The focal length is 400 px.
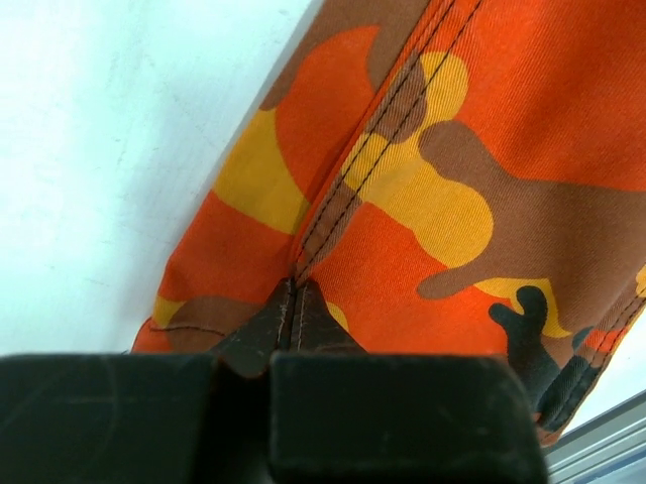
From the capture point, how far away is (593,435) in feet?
0.963

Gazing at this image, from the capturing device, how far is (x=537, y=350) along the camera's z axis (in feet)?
0.569

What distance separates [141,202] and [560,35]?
5.21 inches

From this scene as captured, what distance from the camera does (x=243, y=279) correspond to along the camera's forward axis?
148mm

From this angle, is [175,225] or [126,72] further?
[175,225]

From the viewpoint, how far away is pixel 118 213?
0.130 m

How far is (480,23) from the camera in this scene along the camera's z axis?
102mm

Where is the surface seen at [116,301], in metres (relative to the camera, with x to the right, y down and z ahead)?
(-0.079, 0.022, 0.156)

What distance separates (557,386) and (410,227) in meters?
0.118

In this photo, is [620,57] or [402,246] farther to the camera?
[402,246]

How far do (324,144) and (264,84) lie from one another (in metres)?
0.025

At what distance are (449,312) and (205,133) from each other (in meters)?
0.119

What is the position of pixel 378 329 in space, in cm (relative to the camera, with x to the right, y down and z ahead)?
(2.6, 3.5, 16.6)

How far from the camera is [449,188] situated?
13.2cm

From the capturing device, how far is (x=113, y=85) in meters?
0.104

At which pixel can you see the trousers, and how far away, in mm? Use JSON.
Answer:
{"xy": [453, 203], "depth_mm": 136}

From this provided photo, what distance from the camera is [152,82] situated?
0.105 meters

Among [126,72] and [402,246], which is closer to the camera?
[126,72]
